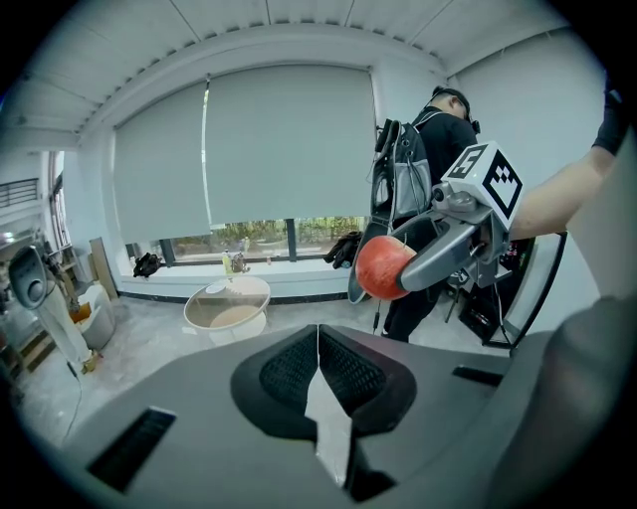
Could you check which is nearer to the camera, the spot at pixel column 297, row 176 or the apple seen at column 383, row 265?
the apple seen at column 383, row 265
farther from camera: the spot at pixel column 337, row 238 or the spot at pixel column 218, row 225?
the spot at pixel column 337, row 238
The spot at pixel column 256, row 249 and the apple seen at column 383, row 265: distance?
about 1.85 m
Looking from the camera, how much further away is the spot at pixel column 256, row 249 than the spot at pixel column 428, row 281?
about 1.67 m
Distance of the spot at pixel column 337, row 238 relative to the spot at pixel column 218, row 225?
about 1.39 m
Can you measure the spot at pixel column 428, row 281 to the spot at pixel column 297, row 176?
about 1.53 m
Tell me how far into the scene the spot at pixel column 440, row 296 sits, measured from the camera.
about 1.58 m
